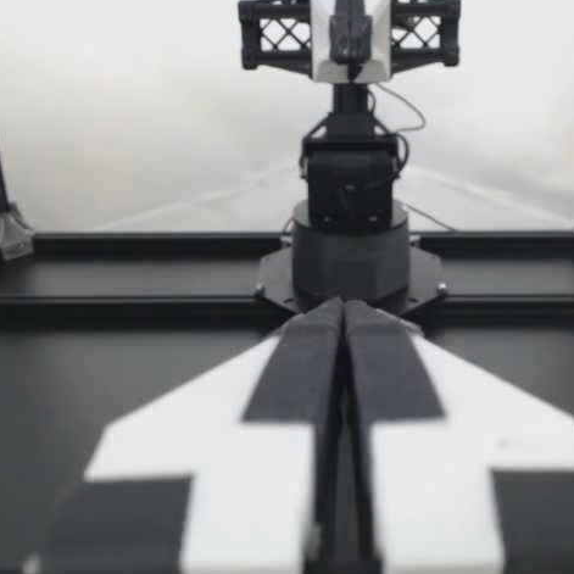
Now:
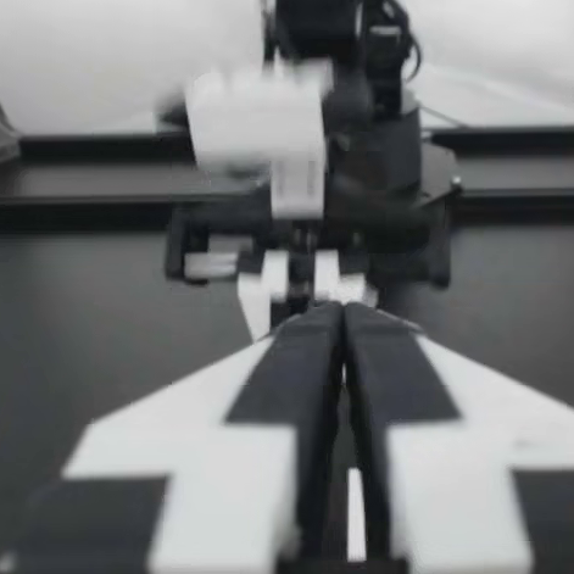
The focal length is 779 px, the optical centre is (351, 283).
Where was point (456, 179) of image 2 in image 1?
[441, 285]
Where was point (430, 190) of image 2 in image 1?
[417, 296]
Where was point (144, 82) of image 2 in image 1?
[151, 184]
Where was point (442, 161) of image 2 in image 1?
[429, 266]
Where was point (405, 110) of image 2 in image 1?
[395, 222]
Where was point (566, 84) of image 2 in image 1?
[544, 192]
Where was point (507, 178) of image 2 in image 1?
[490, 282]
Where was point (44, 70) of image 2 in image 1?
[58, 172]
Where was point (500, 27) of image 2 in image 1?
[483, 140]
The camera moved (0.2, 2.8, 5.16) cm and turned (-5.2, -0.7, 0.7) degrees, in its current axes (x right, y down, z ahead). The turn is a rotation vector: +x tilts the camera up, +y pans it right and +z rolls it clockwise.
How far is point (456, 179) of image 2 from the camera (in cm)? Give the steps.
Same point in image 1: (441, 285)
Lens distortion: small
Without the rotation = (441, 285) rotated by (5.2, 0.7, -0.7) degrees = (451, 213)
Disparity in y = 213 - 179 = 34 px
Pixels from centre = 213 - 283 = -70 px
Depth = (focal length * move down - pixels from centre * move ahead) / disparity = (779 * 2.8 - (-70) * 5.16) / 34 = (2181.2 - (-361.2)) / 34 = 2542.4 / 34 = 74.8 cm
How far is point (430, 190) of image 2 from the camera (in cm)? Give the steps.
Same point in image 1: (417, 296)
Lens distortion: small
Without the rotation = (417, 296) rotated by (5.2, 0.7, -0.7) degrees = (427, 224)
Disparity in y = 224 - 190 = 34 px
Pixels from centre = 224 - 283 = -59 px
Depth = (focal length * move down - pixels from centre * move ahead) / disparity = (779 * 2.8 - (-59) * 5.16) / 34 = (2181.2 - (-304.44)) / 34 = 2485.64 / 34 = 73.1 cm
